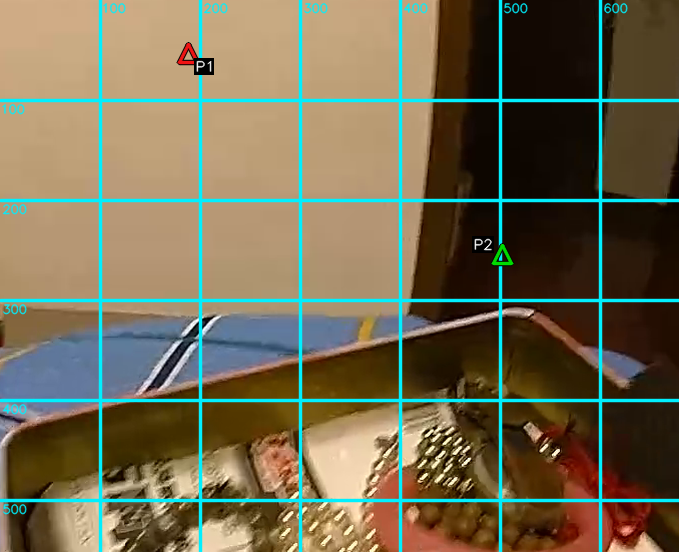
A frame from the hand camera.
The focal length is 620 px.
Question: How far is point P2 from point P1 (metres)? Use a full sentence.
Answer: The segment joining point P2 and point P1 has a length of 1.49 metres.

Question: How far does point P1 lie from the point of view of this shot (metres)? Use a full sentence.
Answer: From the look of it, point P1 is 1.12 metres from the camera.

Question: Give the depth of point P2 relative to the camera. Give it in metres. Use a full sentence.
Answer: From the viewpoint of this photo, point P2 is 2.27 metres away.

